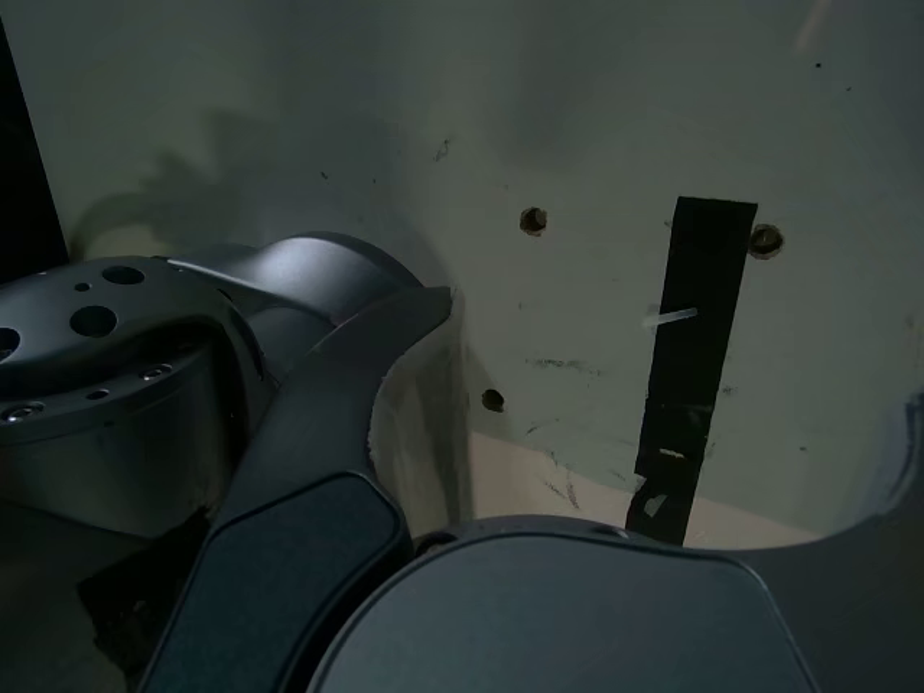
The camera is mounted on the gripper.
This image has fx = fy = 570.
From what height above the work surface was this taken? The camera is at 173 mm.
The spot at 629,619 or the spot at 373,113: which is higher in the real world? It's the spot at 629,619.
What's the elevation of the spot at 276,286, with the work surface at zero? It's 24 mm up.
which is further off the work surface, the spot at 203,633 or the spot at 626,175 The spot at 203,633 is higher.
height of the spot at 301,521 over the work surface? Its height is 132 mm.
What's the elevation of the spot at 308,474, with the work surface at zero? It's 126 mm up.
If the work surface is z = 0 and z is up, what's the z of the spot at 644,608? Its height is 130 mm.
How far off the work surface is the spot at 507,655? It's 139 mm up.
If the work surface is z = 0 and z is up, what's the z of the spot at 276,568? Its height is 138 mm.
